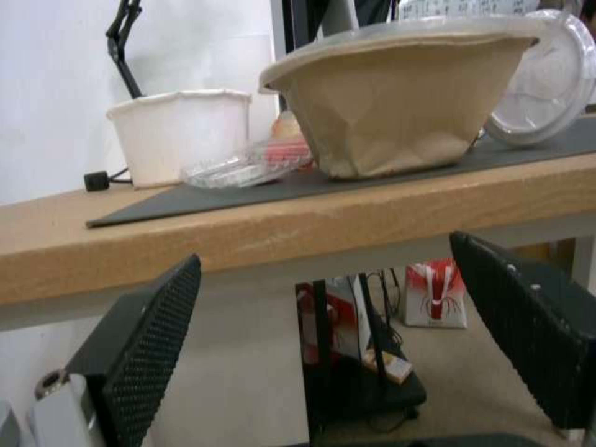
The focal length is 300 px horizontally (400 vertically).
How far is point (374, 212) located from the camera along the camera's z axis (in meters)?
0.18

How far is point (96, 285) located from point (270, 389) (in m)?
0.84

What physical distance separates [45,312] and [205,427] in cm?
88.4

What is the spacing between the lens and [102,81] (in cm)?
75.6

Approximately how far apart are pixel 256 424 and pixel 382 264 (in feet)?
2.97

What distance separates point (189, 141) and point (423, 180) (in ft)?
1.10

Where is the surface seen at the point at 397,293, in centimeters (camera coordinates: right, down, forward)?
(59.9, 29.2, 186.0)

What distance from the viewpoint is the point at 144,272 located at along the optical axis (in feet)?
0.59

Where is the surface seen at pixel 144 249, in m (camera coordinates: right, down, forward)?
(-0.091, 0.009, 0.178)

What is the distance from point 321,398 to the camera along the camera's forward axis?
3.605 feet

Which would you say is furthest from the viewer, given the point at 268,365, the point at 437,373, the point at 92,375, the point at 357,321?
the point at 437,373

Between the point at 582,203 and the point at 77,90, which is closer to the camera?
the point at 582,203

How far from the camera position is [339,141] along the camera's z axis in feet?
0.70

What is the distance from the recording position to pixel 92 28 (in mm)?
736

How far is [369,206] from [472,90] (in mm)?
97

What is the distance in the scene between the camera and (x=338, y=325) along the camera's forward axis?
3.804ft

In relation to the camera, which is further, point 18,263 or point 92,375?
point 18,263

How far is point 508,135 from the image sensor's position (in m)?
0.28

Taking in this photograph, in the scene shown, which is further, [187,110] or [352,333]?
[352,333]

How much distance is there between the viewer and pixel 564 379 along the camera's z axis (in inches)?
2.78

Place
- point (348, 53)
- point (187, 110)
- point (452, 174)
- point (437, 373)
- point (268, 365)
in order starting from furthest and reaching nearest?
point (437, 373), point (268, 365), point (187, 110), point (452, 174), point (348, 53)

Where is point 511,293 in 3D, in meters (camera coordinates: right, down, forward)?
(0.060, 0.013, 0.085)

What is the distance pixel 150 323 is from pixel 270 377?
0.91 m
